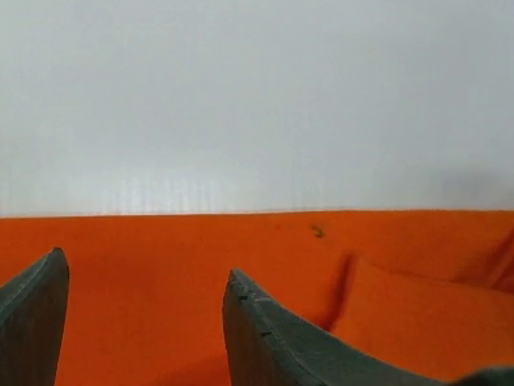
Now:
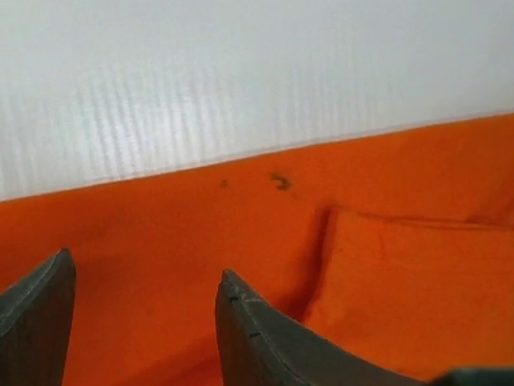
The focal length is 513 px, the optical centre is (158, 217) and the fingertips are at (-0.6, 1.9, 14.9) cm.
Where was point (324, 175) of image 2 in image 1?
[349, 233]
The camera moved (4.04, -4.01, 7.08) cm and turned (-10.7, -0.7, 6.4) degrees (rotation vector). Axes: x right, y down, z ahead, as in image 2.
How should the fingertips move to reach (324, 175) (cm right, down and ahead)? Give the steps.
Same point in image 1: (349, 233)
Lens distortion: small
With the camera's turn undone = (349, 233) rotated by (10.7, 0.7, -6.4) degrees = (354, 114)
Shift in y = 114 - 175 = -61 px
Pixels from centre = 114 - 217 = -103 px
Depth = (focal length × move down - pixels from centre × move ahead) / shift = (513 × (-4.01) - (-103) × 7.08) / (-61) = (-2057.13 - (-729.24)) / (-61) = -1327.89 / (-61) = 21.8 cm
Right of the camera = (x - centre x) × depth / focal length = (324 - 158) × 21.8 / 513 = 7.1 cm
Down from the camera = (y - centre y) × depth / focal length = (175 - 217) × 21.8 / 513 = -1.8 cm
From the fingertips = (right, down, depth) - fingertips = (7.1, -1.8, 21.8) - (-0.6, 1.9, 14.9) = (7.7, -3.7, 6.9) cm
Would closing now pinch that exact spot? no
